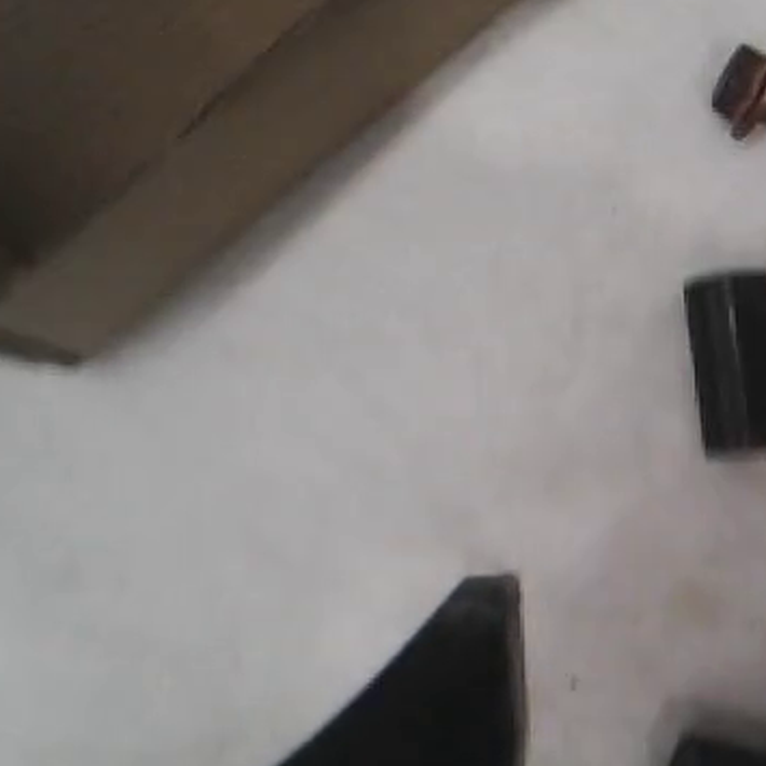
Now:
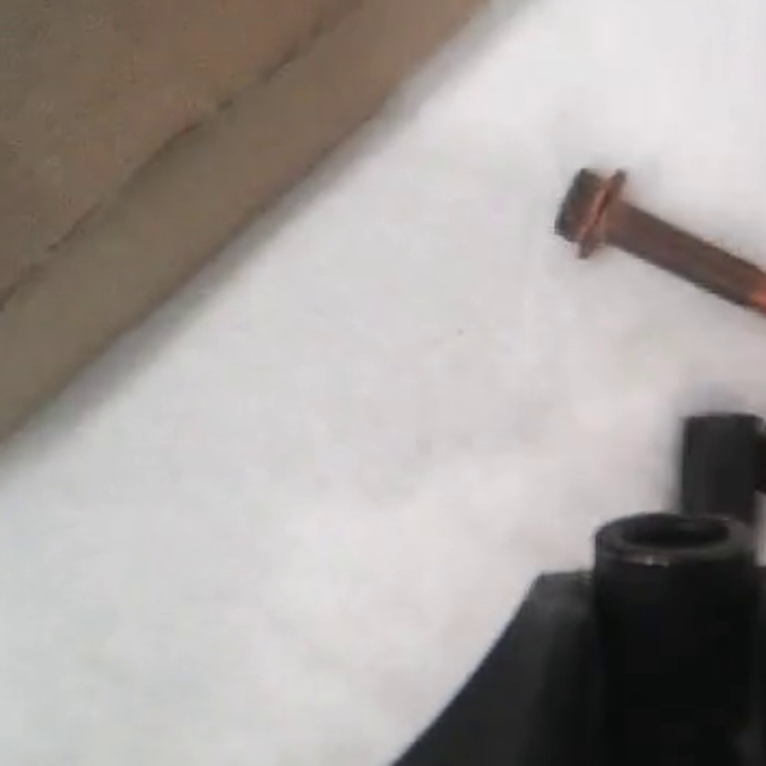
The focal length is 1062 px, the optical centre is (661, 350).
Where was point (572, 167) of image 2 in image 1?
[730, 46]
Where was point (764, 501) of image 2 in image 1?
out of view
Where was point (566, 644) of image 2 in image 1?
on the gripper
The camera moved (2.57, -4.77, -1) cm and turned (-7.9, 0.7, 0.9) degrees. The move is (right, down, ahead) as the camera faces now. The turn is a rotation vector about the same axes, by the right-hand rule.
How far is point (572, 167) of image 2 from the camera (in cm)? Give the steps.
Match in image 1: (730, 46)
Lens distortion: small
Without the rotation = (730, 46) rotated by (7.9, -0.7, -0.9) degrees = (714, -121)
Disparity in y = -121 - 167 = -288 px
Pixels from centre = -121 - 350 = -471 px
Depth = (focal length * move down - pixels from centre * move ahead) / disparity = (1062 * (-4.77) - (-471) * (-1)) / (-288) = (-5065.74 - 471) / (-288) = -5536.74 / (-288) = 19.2 cm
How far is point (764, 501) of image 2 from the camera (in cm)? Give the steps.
Match in image 1: out of view, so can't triangulate
Estimated depth: about 20.8 cm
